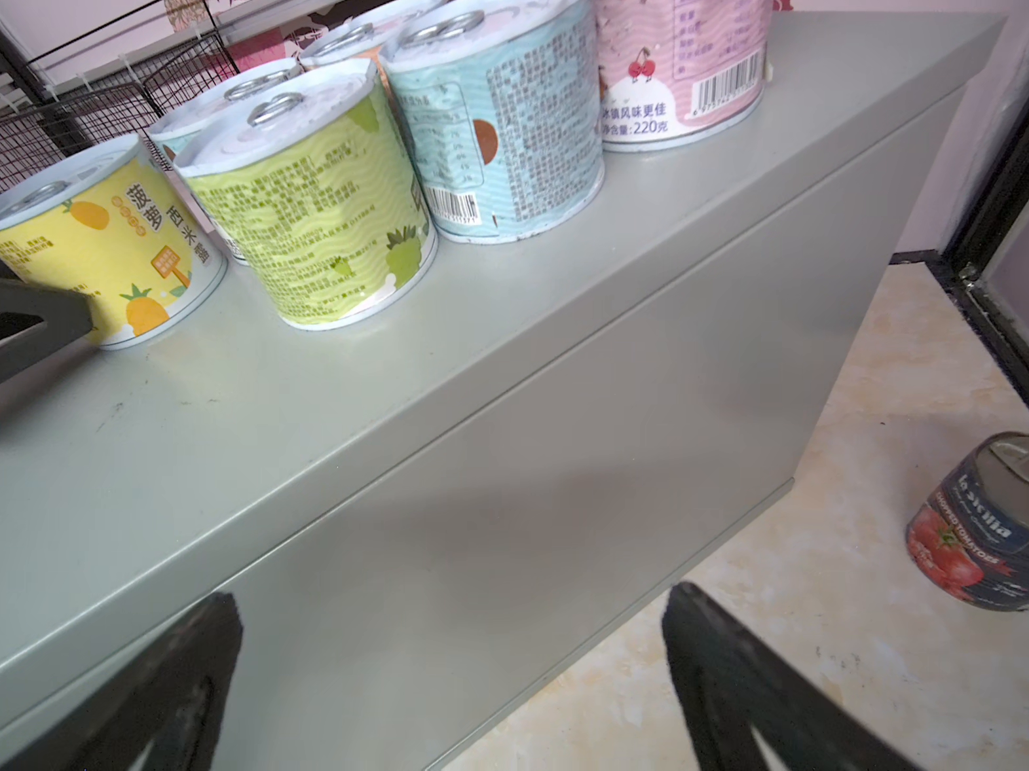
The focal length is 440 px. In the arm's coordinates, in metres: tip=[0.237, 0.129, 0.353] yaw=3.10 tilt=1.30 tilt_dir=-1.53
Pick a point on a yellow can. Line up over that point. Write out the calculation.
Yellow can: pixel (94, 229)
Where the gripper would land: (444, 609)
Offset right in the image ≈ -0.125 m
Offset up in the image ≈ 0.126 m
Image right, in the arm's axes = (cos(yaw), sin(yaw)) = (cos(3.10), sin(3.10)) = (-0.999, 0.042)
Image up, in the arm's axes = (-sin(yaw), cos(yaw)) = (-0.042, -0.999)
Move = offset right × image right + offset up × image up = -0.125 × (-0.999, 0.042) + 0.126 × (-0.042, -0.999) = (0.120, -0.131) m
Goal = tip + move = (0.237, 0.129) + (0.120, -0.131) = (0.357, -0.002) m
Length of the move = √(0.120² + (-0.131)²) = 0.178 m
Lined up already (within 0.02 m)? 0.178 ≥ 0.02, so no
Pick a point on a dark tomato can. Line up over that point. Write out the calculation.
Dark tomato can: pixel (972, 554)
Where the gripper would land: (444, 609)
Offset right in the image ≈ 0.280 m
Offset up in the image ≈ 0.095 m
Image right, in the arm's axes = (cos(yaw), sin(yaw)) = (cos(3.10), sin(3.10)) = (-0.999, 0.042)
Image up, in the arm's axes = (-sin(yaw), cos(yaw)) = (-0.042, -0.999)
Move = offset right × image right + offset up × image up = 0.280 × (-0.999, 0.042) + 0.095 × (-0.042, -0.999) = (-0.284, -0.083) m
Goal = tip + move = (0.237, 0.129) + (-0.284, -0.083) = (-0.047, 0.046) m
Length of the move = √((-0.284)² + (-0.083)²) = 0.296 m
Lined up already (within 0.02 m)? 0.296 ≥ 0.02, so no
